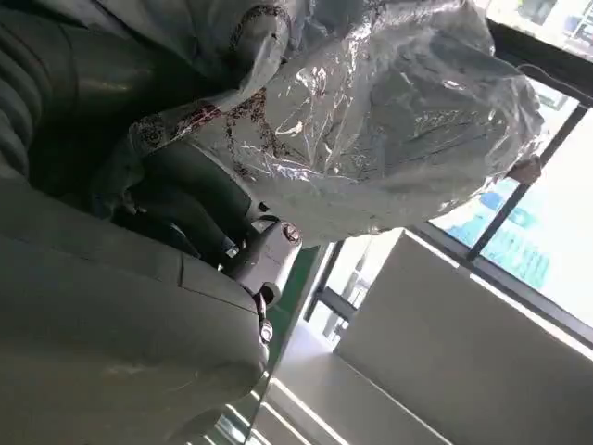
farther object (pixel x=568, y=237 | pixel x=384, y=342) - pixel x=384, y=342
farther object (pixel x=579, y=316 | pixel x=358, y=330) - pixel x=358, y=330
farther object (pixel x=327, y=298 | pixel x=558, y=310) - pixel x=327, y=298
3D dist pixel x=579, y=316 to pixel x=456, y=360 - 0.9 m
